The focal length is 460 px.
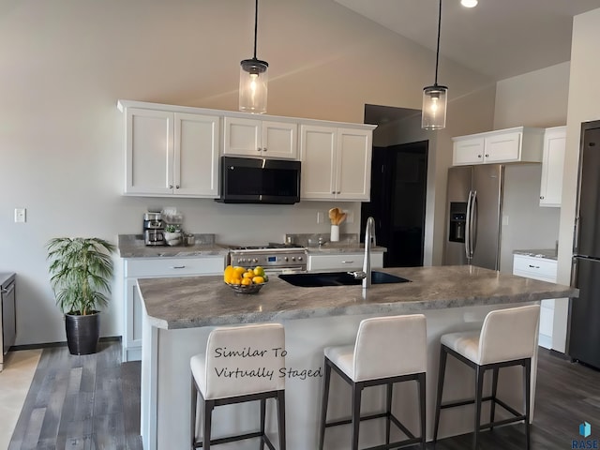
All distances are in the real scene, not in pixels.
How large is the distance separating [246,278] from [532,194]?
13.0ft

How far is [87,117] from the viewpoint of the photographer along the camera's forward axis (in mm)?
4043

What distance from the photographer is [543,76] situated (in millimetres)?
5133

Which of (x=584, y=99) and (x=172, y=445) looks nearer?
(x=172, y=445)

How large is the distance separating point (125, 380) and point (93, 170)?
188cm

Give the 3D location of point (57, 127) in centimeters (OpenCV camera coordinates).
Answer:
(-210, -85, 396)

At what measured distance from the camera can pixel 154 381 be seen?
210cm

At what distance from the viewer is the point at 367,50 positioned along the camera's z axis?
5.07 m

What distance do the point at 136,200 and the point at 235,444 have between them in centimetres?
266

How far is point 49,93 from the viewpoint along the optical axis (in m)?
3.92

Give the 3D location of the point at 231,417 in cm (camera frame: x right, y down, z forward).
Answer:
(-34, 95, 225)

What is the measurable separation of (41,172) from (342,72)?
3.13 metres

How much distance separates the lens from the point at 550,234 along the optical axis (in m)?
4.89

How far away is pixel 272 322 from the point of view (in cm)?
213

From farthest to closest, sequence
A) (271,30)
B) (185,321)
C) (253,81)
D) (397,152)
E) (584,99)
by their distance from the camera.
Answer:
(397,152) → (271,30) → (584,99) → (253,81) → (185,321)

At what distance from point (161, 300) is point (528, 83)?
5.00m

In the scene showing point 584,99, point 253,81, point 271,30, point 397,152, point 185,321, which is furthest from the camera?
point 397,152

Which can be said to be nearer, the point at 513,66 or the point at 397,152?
the point at 513,66

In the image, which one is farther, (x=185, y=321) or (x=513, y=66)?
(x=513, y=66)

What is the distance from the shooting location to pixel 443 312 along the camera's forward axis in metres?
2.62

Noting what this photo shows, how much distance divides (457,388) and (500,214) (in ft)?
8.97

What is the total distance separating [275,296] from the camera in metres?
2.29

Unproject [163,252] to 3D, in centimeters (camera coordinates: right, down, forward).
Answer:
(-114, 23, 380)
